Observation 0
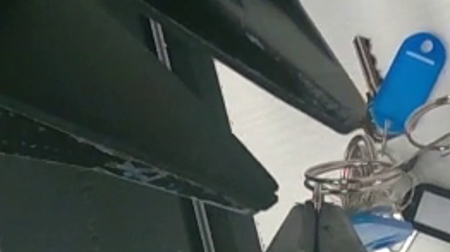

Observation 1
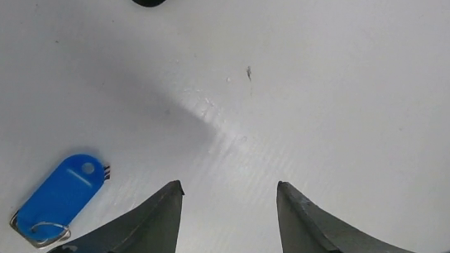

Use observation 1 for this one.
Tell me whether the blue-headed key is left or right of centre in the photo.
left
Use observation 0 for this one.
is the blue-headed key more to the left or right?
right
